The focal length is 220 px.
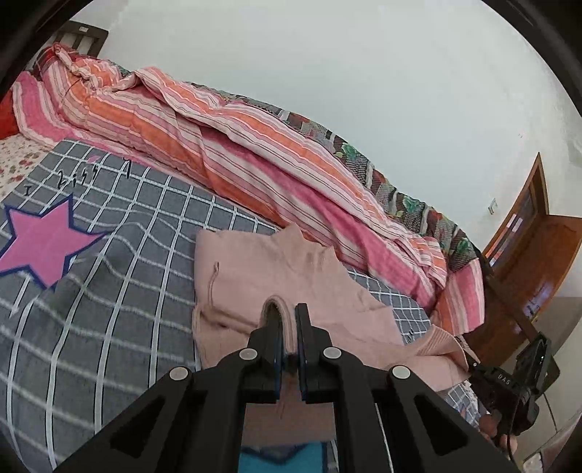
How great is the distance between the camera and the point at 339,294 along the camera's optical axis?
0.406m

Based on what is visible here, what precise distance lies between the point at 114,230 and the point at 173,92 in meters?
0.336

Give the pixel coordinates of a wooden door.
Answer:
[538,255]

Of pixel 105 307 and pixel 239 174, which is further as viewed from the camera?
pixel 239 174

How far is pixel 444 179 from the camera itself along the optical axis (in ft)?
2.432

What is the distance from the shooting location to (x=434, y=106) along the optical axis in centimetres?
58.1

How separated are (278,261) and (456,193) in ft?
3.101

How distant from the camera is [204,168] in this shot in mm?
389

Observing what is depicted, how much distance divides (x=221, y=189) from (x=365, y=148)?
1.586 ft

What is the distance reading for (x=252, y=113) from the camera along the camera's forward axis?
1.363 ft

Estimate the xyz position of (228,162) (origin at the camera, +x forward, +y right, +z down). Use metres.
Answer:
(0.397, -0.113, -0.176)

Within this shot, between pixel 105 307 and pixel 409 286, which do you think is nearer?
pixel 105 307

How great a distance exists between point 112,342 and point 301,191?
411 mm

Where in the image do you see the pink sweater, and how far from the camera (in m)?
(255, 269), 0.315 m

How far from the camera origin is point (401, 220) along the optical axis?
2.154 feet

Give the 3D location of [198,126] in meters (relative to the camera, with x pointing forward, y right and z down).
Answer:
(0.367, -0.176, -0.251)

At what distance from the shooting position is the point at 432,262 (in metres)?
0.600

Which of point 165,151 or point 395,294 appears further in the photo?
point 395,294

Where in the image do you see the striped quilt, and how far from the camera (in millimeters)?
[226,146], 390 millimeters

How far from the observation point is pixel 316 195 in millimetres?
458
